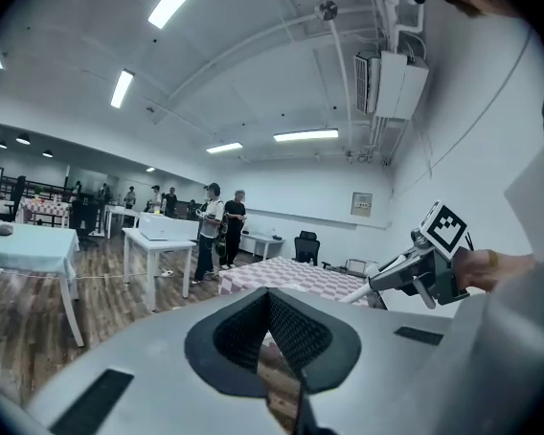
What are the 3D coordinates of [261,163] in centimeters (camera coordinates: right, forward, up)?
(-31.2, 446.3, 173.4)

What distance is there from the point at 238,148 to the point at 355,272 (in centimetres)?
459.3

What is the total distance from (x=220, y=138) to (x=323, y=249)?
4.17m

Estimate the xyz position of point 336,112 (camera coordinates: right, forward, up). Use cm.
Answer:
(121.9, 224.8, 194.9)

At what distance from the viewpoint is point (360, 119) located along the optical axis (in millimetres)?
2062

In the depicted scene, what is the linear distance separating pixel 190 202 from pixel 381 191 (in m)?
5.75

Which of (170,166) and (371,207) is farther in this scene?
(170,166)

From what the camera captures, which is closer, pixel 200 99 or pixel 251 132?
pixel 200 99

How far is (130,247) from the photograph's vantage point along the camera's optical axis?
2.42m

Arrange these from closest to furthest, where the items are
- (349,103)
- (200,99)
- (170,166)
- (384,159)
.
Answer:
(349,103)
(200,99)
(384,159)
(170,166)

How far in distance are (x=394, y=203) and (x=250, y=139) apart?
3.84 m

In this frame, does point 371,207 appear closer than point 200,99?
No

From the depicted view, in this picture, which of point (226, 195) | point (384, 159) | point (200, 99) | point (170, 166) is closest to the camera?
point (200, 99)

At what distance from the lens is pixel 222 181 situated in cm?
519.4

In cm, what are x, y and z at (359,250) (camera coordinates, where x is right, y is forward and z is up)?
(203.9, 306.4, -76.3)

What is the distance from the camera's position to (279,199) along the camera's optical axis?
4.09 m

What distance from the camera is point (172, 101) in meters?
2.25

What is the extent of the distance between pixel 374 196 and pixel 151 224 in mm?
4087

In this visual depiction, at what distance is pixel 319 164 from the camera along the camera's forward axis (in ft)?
11.98

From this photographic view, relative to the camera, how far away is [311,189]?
3698mm

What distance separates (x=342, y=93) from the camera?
5.978 ft

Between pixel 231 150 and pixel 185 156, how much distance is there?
150.9 centimetres

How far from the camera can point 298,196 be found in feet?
12.63
